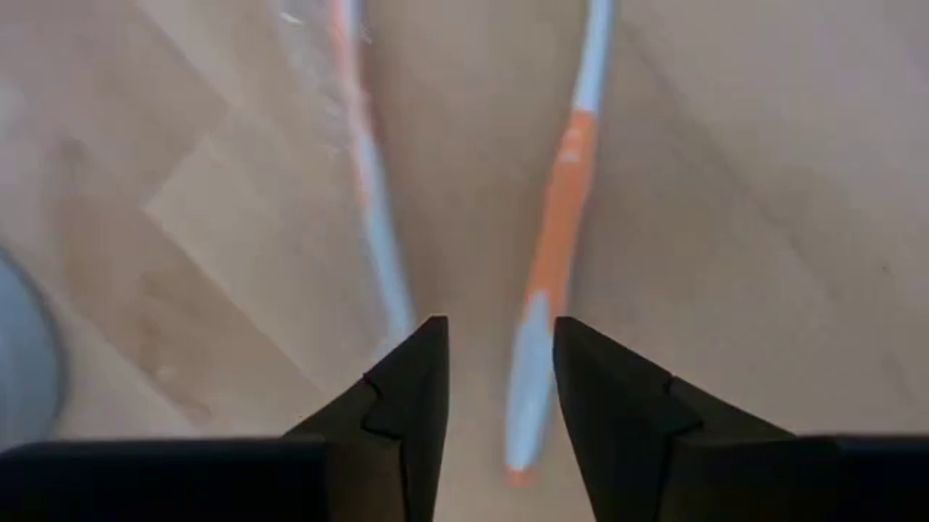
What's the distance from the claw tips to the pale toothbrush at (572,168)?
52 mm
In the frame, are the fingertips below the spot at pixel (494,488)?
no
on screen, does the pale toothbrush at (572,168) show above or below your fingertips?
above
